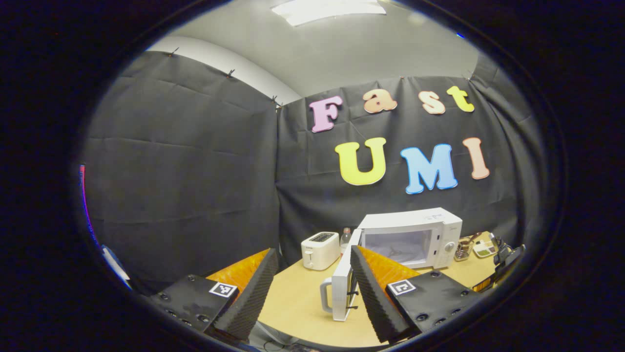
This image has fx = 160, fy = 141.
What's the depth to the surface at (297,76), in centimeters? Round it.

241

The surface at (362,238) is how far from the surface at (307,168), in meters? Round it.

0.76

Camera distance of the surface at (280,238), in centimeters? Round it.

118

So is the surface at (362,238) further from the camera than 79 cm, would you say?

No.

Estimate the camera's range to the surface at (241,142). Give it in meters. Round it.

1.03

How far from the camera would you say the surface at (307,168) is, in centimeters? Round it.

119

